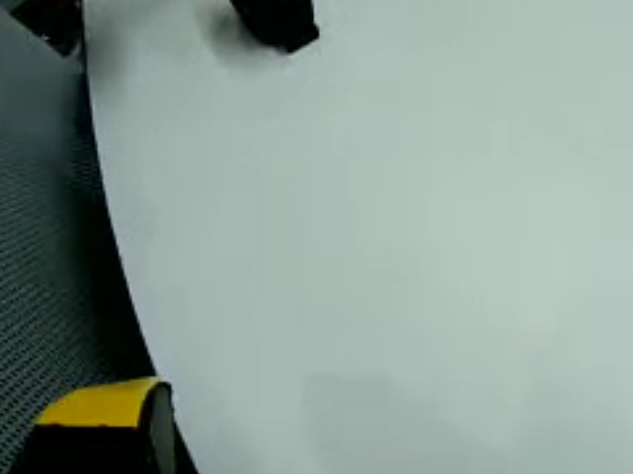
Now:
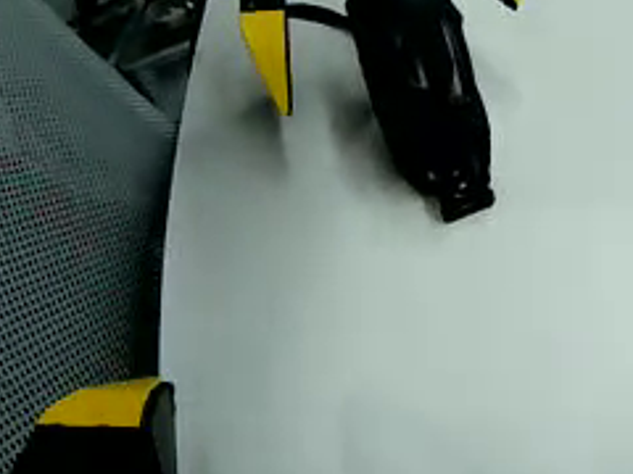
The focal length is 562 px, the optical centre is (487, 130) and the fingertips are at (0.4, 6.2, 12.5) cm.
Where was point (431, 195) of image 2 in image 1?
[279, 44]
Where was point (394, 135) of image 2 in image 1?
[245, 10]
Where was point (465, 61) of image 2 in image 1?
out of view
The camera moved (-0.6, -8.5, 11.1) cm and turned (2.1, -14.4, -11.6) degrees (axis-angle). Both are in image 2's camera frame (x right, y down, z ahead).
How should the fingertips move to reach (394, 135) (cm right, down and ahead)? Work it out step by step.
Match in image 1: (245, 10)
Lens distortion: too large to triangulate
Estimated depth ≈ 23.6 cm
Right of the camera = (x − centre x) × depth / focal length = (394 − 487) × 23.6 / 562 = -3.9 cm
Down from the camera = (y − centre y) × depth / focal length = (135 − 130) × 23.6 / 562 = 0.2 cm
From the fingertips = (right, down, depth) − fingertips = (-3.9, 0.2, 23.6) − (0.4, 6.2, 12.5) = (-4.3, -6.0, 11.1) cm
If I closed now, would that point be between the fingertips? no
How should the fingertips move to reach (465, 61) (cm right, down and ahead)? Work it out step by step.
Match in image 1: out of view, so can't triangulate
Estimated depth ≈ 23.2 cm
Right of the camera = (x − centre x) × depth / focal length = (465 − 487) × 23.2 / 562 = -0.9 cm
Down from the camera = (y − centre y) × depth / focal length = (61 − 130) × 23.2 / 562 = -2.8 cm
From the fingertips = (right, down, depth) − fingertips = (-0.9, -2.8, 23.2) − (0.4, 6.2, 12.5) = (-1.3, -9.0, 10.7) cm
If I closed now, would that point be between the fingertips? no
